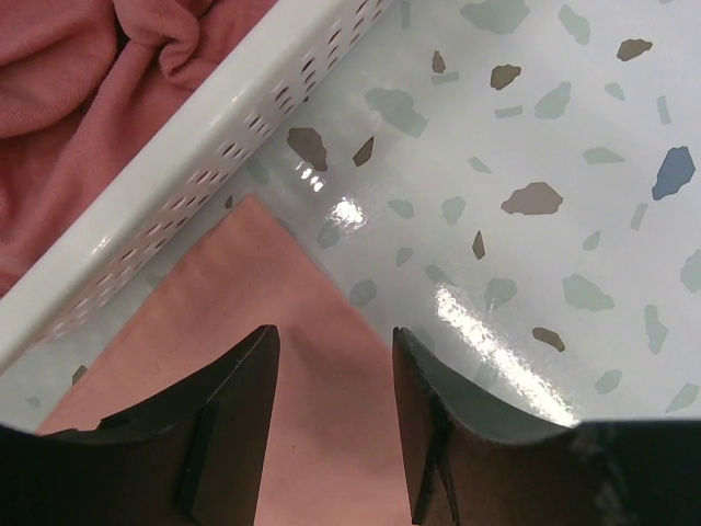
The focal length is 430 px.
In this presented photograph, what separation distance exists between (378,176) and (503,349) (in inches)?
3.27

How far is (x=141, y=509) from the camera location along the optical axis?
0.056m

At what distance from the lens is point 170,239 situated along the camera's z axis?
17.0 centimetres

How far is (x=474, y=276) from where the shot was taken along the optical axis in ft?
0.545

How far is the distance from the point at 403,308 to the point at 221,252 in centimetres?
7.6

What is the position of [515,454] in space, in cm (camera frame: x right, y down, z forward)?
(1.6, 1.9, 4.2)

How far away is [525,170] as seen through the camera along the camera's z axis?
163 mm

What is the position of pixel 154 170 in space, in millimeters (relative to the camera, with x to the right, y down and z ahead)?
(-40, -19, 84)

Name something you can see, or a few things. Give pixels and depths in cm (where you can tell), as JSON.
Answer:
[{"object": "tabletop", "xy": [526, 132], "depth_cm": 16.3}, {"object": "spread t-shirt", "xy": [250, 326]}, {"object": "basket", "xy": [219, 143], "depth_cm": 8.8}]

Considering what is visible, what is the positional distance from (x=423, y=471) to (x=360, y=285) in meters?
0.091

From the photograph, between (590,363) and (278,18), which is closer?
(278,18)

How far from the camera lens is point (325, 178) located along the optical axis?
169mm

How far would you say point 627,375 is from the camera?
0.163m

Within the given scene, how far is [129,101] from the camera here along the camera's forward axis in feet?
0.417

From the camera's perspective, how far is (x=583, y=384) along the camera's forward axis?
16.5cm

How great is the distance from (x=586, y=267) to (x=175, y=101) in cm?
15.7

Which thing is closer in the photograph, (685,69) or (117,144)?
(117,144)

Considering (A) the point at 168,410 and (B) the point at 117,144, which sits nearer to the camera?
(A) the point at 168,410
